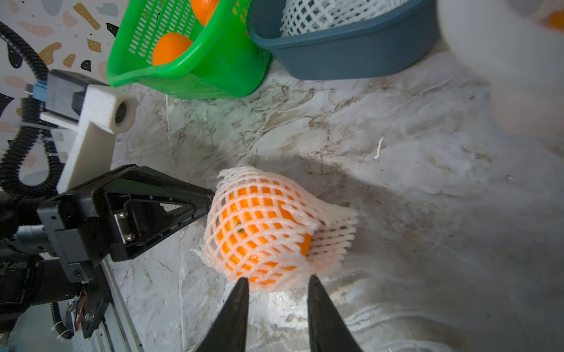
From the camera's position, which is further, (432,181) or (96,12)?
(96,12)

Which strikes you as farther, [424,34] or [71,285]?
[71,285]

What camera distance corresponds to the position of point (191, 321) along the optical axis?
0.22 meters

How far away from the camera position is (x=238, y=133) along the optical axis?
0.25 meters

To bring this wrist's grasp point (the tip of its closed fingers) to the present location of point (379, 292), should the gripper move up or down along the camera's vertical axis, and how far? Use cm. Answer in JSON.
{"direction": "down", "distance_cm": 2.5}

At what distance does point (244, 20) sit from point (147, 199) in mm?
176

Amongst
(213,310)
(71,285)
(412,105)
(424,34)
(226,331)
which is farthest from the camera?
(71,285)

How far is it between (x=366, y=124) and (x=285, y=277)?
0.13 metres

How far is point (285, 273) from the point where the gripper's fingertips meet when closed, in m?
0.03

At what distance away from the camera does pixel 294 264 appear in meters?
0.12

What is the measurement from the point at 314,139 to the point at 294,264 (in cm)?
11.4

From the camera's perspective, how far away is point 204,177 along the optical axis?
0.878 ft

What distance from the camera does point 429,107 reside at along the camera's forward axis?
0.15 m

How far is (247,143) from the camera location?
24.0 cm

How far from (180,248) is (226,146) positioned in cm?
13.7

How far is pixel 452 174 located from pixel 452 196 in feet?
0.05

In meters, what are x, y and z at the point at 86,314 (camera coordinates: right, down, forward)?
(-0.302, 0.206, 0.312)

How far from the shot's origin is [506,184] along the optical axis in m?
0.12

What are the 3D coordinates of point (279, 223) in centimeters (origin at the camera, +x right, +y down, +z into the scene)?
(0.1, 2.8, 12.2)

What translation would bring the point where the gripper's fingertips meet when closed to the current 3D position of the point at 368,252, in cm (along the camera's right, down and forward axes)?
(6.6, 0.3, 5.1)

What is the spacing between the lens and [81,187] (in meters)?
0.15

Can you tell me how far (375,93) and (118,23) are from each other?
0.68 metres

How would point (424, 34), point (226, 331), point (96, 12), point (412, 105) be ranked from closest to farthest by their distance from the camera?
point (226, 331) → point (424, 34) → point (412, 105) → point (96, 12)

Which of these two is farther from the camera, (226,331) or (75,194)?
(75,194)

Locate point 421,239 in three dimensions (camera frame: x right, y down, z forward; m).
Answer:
(0.096, 0.040, 0.132)

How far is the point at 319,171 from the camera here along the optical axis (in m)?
0.18

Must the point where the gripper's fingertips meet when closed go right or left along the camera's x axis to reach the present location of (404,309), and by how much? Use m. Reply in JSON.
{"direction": "right", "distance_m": 0.081}
